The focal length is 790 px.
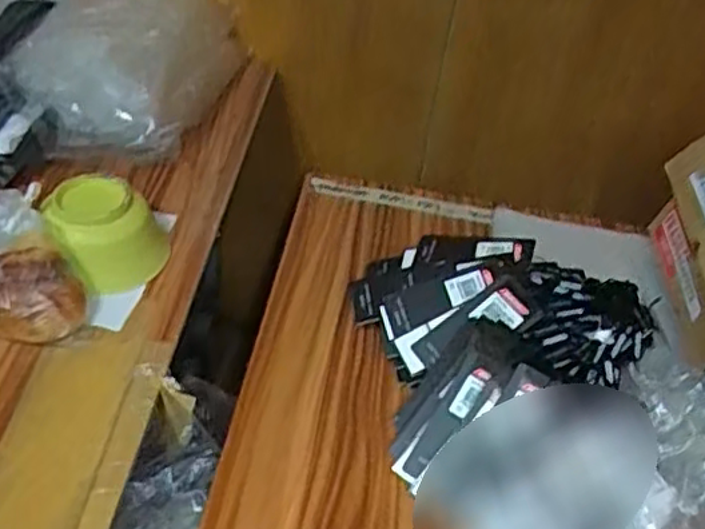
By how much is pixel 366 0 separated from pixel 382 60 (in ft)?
0.27

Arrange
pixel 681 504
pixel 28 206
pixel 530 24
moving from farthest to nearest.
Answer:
pixel 530 24 > pixel 28 206 > pixel 681 504

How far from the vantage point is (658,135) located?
1139mm

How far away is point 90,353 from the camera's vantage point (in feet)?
2.23

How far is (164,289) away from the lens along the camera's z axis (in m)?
0.76

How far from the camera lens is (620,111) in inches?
44.45

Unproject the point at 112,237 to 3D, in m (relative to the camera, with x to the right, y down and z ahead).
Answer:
(-0.223, -0.025, 0.727)

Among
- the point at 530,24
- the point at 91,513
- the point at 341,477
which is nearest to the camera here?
the point at 91,513

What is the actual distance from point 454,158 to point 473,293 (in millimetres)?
496

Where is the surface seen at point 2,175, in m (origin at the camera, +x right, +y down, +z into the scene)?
(-0.371, -0.094, 0.823)

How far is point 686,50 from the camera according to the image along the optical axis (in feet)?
3.52

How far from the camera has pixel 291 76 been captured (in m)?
1.14

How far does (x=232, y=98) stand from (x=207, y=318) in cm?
43.0

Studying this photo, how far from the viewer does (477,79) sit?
1107 millimetres

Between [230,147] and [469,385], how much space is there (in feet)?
1.60

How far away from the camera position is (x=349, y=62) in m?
1.11

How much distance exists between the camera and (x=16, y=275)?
66.8cm

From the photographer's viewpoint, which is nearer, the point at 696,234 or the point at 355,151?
the point at 696,234

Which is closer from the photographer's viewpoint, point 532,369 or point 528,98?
point 532,369

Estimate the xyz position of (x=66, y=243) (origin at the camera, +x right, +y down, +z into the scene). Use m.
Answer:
(-0.262, -0.019, 0.712)

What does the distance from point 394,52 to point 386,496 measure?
2.227ft

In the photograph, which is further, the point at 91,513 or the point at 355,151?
the point at 355,151

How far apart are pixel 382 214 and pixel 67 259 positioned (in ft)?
1.13
